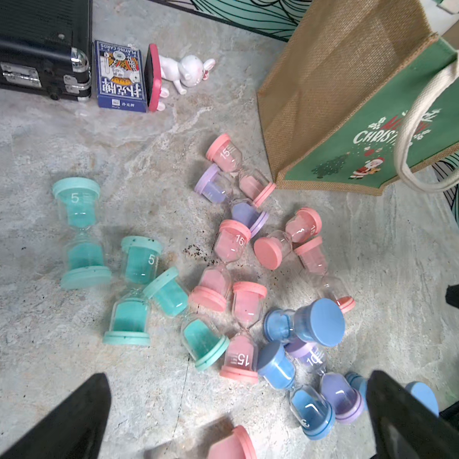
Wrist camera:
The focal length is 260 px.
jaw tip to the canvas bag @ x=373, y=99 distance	29.0 centimetres
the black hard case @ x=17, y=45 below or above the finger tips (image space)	above
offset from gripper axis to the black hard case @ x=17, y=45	22.2 centimetres left and 13.1 centimetres up
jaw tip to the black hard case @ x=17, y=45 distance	36.0 centimetres
